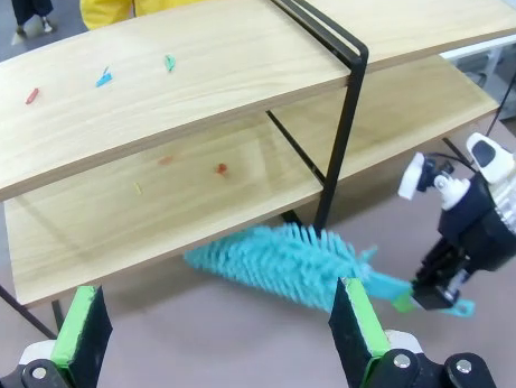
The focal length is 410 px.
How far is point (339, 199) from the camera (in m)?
0.683
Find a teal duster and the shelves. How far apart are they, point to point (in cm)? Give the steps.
Teal duster: pixel (284, 261), depth ≈ 48.4 cm
Shelves: pixel (189, 77), depth ≈ 36.5 cm
Gap across the image ≈ 22.1 cm
Depth gap = 48.4 - 36.5 = 11.9 cm
Total distance = sqrt(gap across the image^2 + depth gap^2) = sqrt(22.1^2 + 11.9^2) = 25.1 cm
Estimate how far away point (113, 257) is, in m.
0.458
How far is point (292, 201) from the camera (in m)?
0.493
